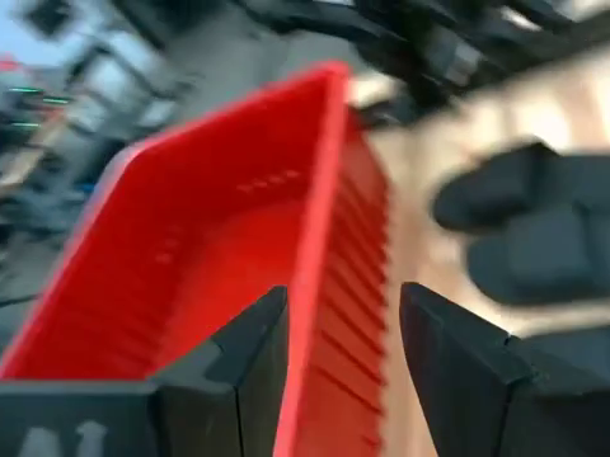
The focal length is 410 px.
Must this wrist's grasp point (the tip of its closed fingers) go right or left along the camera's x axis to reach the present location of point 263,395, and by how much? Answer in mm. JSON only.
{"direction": "left", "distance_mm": 19}

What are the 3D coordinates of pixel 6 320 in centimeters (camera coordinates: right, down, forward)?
(-246.1, 76.1, 338.8)

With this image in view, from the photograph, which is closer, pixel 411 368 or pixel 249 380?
pixel 249 380

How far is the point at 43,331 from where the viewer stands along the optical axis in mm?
541

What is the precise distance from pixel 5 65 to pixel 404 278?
186.84 inches

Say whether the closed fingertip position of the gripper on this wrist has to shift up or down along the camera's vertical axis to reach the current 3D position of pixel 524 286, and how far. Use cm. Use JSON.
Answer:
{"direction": "down", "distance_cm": 3.7}

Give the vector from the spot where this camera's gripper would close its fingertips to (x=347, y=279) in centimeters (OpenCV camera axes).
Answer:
(3.1, 3.2, 30.6)

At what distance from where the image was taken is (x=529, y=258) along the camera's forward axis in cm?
39.8

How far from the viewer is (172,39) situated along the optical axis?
209.41 inches

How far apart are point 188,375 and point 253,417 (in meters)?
0.014

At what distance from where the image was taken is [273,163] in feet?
2.194

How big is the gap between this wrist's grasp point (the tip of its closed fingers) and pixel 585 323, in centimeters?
35.4

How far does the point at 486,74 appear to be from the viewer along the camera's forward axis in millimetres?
639

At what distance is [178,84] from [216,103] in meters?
1.164

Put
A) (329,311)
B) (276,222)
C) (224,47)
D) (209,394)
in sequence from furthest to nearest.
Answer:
(224,47) → (276,222) → (329,311) → (209,394)

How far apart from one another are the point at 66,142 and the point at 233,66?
1.823 metres

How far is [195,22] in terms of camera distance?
5.576 metres

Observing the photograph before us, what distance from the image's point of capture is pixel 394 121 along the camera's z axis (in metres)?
0.708

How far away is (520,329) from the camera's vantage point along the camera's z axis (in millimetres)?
411

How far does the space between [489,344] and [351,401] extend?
33.7cm

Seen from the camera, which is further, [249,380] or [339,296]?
[339,296]

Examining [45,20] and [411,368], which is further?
[45,20]

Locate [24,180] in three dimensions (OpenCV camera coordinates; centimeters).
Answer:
(-236.0, -40.1, 346.9)

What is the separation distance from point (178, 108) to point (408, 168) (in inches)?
177.01

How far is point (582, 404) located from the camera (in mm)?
45

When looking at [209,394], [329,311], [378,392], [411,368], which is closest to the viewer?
[209,394]

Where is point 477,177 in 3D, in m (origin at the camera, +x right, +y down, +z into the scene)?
(0.207, -0.062, 0.490)
